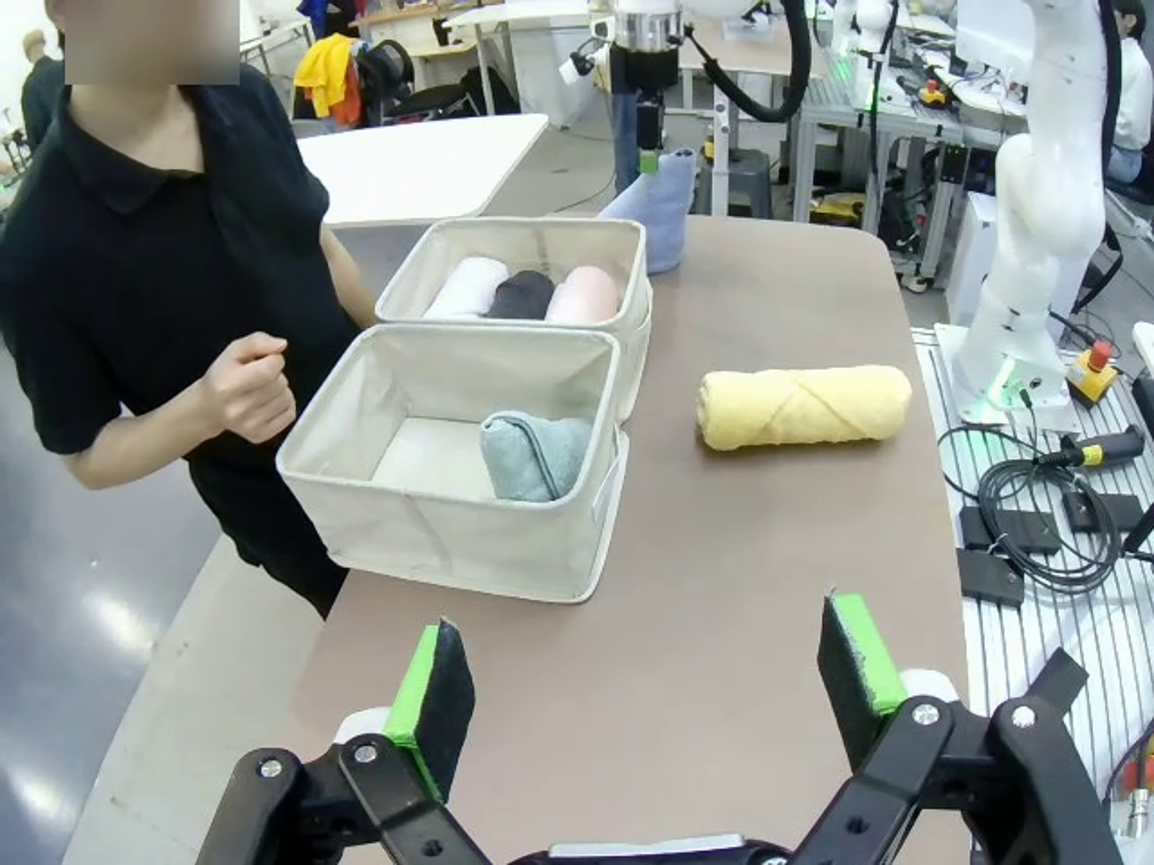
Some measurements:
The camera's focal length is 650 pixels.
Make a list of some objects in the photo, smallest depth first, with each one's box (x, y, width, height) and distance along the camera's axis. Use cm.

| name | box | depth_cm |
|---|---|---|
| yellow cloth | [698, 366, 214, 85] | 63.0 |
| white fabric storage bin | [278, 324, 349, 278] | 71.5 |
| pink rolled cloth | [545, 267, 73, 57] | 76.9 |
| dark gray rolled cloth | [485, 270, 70, 51] | 78.9 |
| white fabric storage bin | [377, 218, 276, 202] | 81.4 |
| white table | [299, 115, 247, 114] | 132.7 |
| white table | [921, 50, 107, 71] | 175.2 |
| yellow cloth | [294, 34, 59, 83] | 310.4 |
| white table | [406, 41, 70, 49] | 363.0 |
| white table | [240, 18, 74, 59] | 377.2 |

